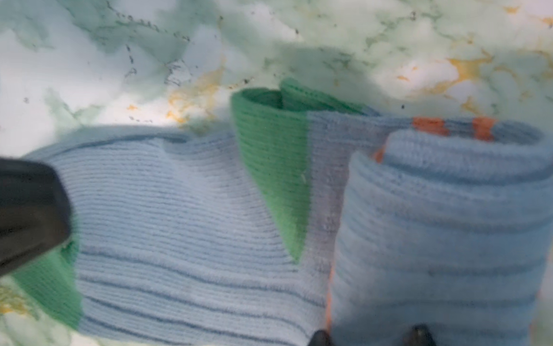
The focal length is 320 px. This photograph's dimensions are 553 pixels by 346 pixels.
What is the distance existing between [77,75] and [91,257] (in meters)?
0.07

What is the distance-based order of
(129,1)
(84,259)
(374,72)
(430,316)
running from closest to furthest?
(430,316) → (374,72) → (129,1) → (84,259)

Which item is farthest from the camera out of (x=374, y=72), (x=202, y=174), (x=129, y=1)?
(x=129, y=1)

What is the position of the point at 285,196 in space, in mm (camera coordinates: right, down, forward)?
(4, 7, 100)

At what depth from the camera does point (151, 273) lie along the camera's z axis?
6.10 inches

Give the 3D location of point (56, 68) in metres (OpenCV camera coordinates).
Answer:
(-0.093, -0.044, 0.176)

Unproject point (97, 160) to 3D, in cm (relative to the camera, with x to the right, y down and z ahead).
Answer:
(-6.9, -0.5, 15.7)

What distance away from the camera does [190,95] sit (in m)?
0.14

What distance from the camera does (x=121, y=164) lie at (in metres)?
0.15

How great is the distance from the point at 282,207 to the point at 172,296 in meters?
0.07

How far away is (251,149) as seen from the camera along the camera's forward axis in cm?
9.9

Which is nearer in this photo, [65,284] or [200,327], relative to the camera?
[200,327]

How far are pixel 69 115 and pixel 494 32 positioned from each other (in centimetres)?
18.2

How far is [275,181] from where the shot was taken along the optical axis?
0.10m

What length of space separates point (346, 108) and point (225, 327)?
97 mm

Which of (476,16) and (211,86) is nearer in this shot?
(476,16)

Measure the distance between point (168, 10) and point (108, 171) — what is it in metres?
0.07

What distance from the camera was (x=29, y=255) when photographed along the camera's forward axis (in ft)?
0.27

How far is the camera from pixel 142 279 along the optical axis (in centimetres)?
15.7

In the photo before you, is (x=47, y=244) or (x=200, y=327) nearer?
(x=47, y=244)

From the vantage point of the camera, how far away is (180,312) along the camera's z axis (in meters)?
0.15

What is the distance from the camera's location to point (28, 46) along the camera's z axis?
183 mm
